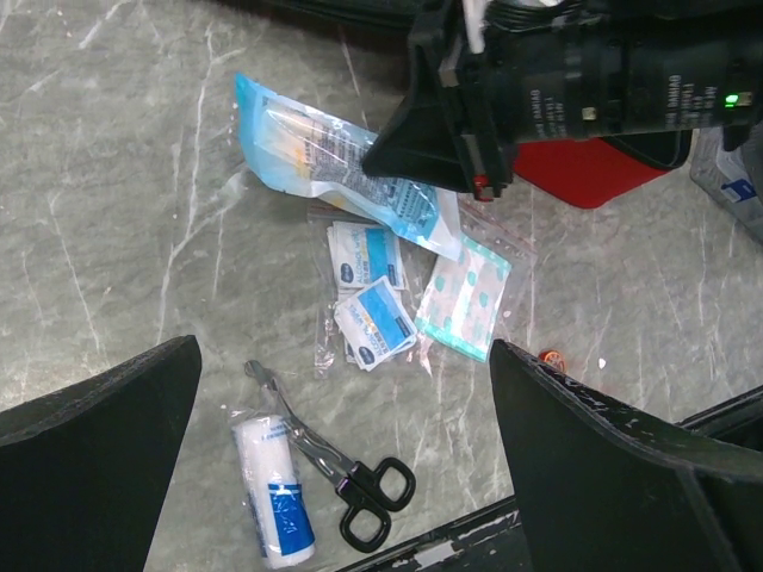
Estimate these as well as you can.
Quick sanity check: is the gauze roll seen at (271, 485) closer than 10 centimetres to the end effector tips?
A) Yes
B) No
B
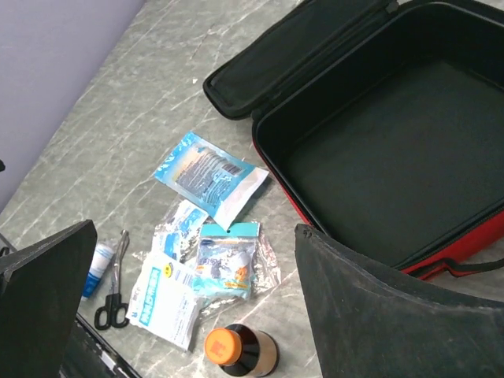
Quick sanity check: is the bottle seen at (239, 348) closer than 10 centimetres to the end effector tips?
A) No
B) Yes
A
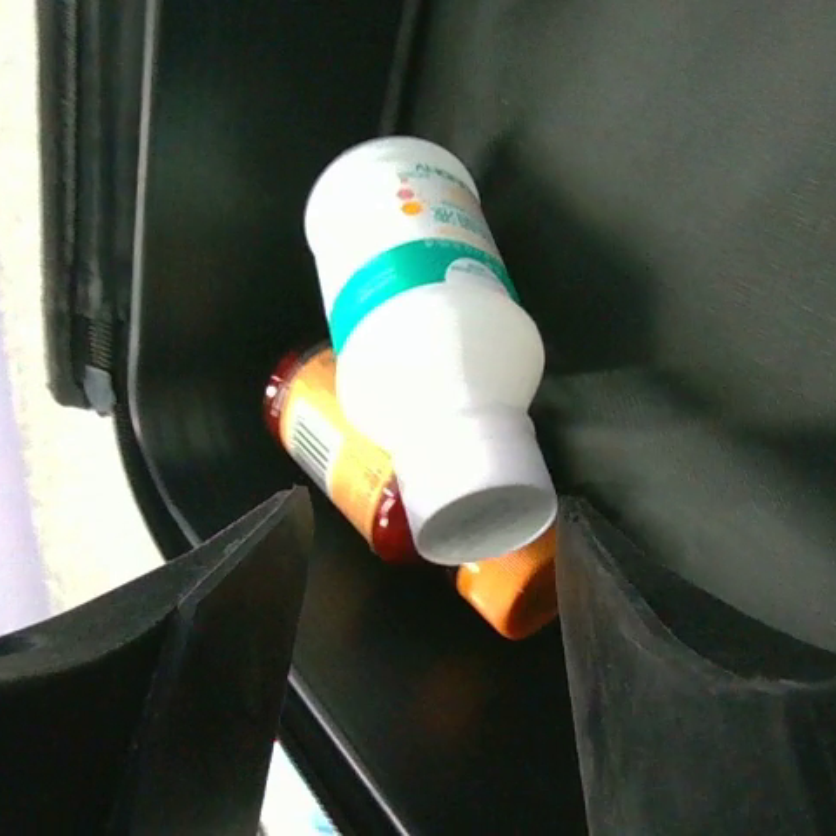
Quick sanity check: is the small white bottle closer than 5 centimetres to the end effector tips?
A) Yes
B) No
A
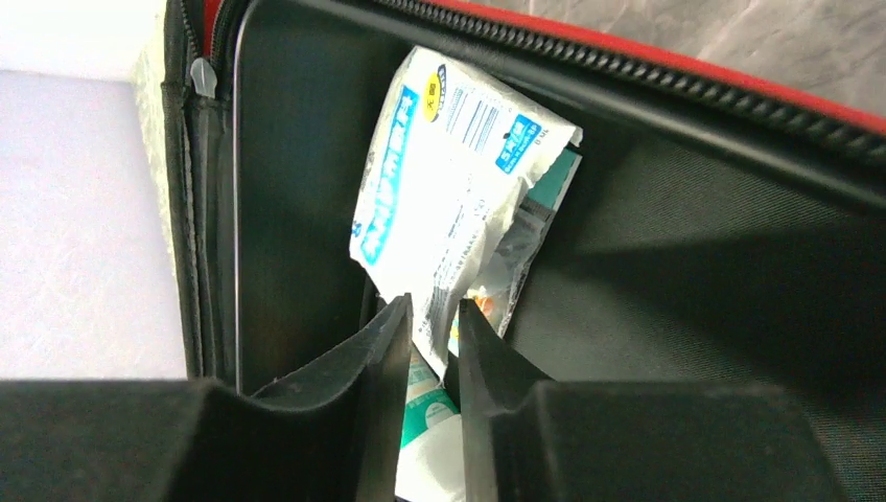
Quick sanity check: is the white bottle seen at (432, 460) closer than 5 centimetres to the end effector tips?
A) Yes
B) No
B
